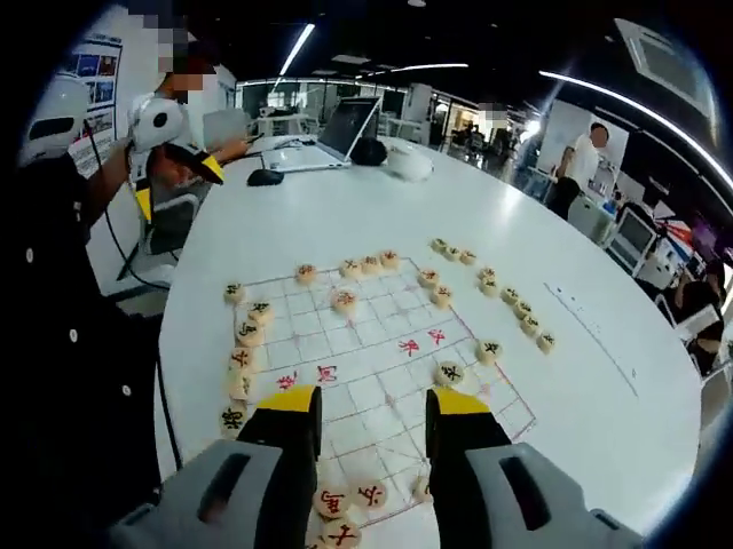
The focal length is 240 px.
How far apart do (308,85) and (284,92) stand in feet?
2.10

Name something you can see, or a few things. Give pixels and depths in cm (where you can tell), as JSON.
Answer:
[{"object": "white table", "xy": [596, 378]}, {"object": "chessboard", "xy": [378, 355], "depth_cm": 22.7}]

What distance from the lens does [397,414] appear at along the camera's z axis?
0.600 feet

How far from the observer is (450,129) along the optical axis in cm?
504.0

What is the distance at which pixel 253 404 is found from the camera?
0.545ft

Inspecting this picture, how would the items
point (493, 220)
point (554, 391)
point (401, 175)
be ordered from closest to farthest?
point (554, 391)
point (493, 220)
point (401, 175)

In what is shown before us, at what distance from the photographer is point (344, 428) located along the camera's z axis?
0.552 ft

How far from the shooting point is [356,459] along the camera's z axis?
0.487ft

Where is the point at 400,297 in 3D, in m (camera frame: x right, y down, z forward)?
(0.033, 0.025, 0.293)

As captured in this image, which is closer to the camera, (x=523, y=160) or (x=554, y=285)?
(x=554, y=285)

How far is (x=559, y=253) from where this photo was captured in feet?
1.57

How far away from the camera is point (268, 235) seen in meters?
0.37

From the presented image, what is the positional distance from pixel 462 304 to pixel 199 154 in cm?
41.0

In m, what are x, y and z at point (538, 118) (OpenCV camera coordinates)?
(3.449, -3.318, 3.333)

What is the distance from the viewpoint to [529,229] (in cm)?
55.5

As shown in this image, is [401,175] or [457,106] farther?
[457,106]

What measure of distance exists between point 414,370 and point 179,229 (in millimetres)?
979

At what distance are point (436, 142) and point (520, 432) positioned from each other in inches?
252.93
